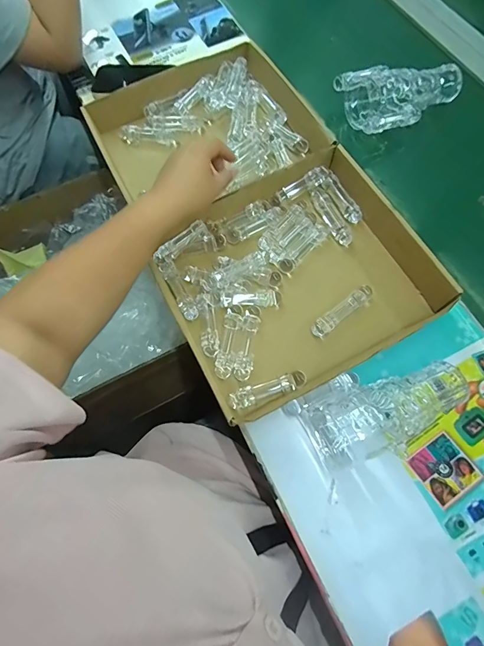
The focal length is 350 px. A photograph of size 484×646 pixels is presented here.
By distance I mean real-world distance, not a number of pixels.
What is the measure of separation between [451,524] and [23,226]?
0.877m

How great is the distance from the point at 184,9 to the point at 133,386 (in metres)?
0.751

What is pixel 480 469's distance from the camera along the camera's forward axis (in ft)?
1.314

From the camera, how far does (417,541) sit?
38.3cm

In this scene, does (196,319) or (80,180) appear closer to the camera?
(196,319)

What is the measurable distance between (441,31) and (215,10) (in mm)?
504

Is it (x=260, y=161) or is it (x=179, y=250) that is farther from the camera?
(x=260, y=161)

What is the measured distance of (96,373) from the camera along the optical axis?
0.623m

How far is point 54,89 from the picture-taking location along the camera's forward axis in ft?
2.654

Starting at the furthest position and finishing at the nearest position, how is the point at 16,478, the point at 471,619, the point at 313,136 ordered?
the point at 313,136
the point at 471,619
the point at 16,478

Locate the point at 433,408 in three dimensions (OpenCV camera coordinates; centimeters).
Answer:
(20.7, 9.2, 38.1)

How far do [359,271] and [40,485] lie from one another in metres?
0.436

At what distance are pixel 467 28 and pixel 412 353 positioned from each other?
0.842 meters

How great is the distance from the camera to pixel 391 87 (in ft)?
1.813

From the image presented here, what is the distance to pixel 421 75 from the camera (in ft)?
1.843

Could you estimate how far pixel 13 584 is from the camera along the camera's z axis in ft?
0.547

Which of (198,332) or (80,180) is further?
(80,180)

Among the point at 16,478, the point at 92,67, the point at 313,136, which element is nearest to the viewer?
the point at 16,478

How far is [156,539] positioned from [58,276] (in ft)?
0.821

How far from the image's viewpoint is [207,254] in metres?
0.506

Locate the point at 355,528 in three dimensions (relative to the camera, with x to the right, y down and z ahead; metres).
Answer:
(0.126, 0.228, 0.392)

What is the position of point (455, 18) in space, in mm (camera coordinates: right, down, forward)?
(486, -692, 802)

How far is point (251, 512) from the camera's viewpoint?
433 mm
